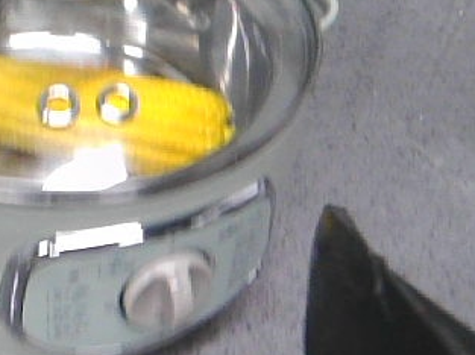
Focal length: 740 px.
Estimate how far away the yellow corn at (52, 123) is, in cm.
36.6
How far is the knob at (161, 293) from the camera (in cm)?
29.6
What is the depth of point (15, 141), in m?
0.37
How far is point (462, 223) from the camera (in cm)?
44.9
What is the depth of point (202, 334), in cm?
37.5
